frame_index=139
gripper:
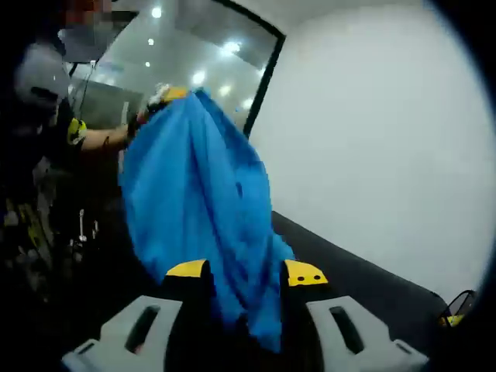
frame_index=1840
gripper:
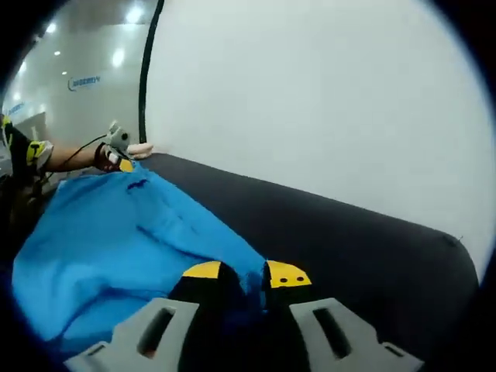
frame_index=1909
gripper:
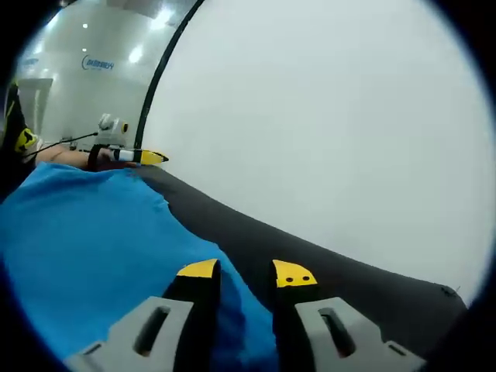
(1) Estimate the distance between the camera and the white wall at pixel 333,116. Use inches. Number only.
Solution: 8.9
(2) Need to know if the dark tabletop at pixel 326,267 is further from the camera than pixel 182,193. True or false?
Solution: false
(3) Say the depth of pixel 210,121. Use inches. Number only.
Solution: 16.5
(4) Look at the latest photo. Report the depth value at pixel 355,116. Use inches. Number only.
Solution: 8.0
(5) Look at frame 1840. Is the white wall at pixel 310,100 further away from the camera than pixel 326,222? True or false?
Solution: true
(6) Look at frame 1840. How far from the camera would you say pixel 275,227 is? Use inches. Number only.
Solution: 7.4
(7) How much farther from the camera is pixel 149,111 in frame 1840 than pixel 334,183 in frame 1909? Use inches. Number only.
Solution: 21.4
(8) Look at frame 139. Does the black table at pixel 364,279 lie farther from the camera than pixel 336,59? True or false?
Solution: false
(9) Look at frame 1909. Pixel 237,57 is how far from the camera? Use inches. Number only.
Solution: 14.2
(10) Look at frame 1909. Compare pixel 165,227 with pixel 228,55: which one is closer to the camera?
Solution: pixel 165,227
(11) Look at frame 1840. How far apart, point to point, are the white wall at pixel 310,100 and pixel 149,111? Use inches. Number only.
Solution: 36.1
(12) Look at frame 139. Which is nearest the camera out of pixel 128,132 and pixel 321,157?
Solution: pixel 128,132
